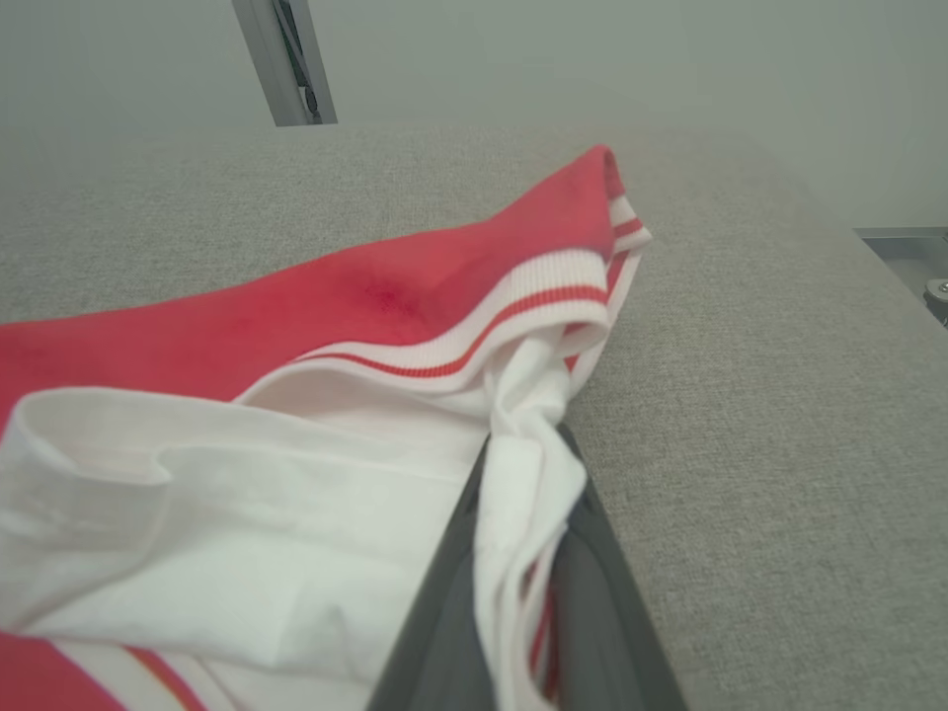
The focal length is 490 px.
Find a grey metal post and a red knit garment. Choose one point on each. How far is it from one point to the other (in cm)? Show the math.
Grey metal post: pixel (285, 59), depth ~ 51.5 cm
Red knit garment: pixel (186, 337), depth ~ 15.7 cm
Offset in the image plane ~ 37.2 cm
Depth offset = 51.5 - 15.7 = 35.8 cm
Distance = sqrt(offset in the image plane**2 + depth offset**2) = sqrt(37.2**2 + 35.8**2) = 51.6 cm
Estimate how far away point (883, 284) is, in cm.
21.2
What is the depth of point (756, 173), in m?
0.28
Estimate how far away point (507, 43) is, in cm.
52.4
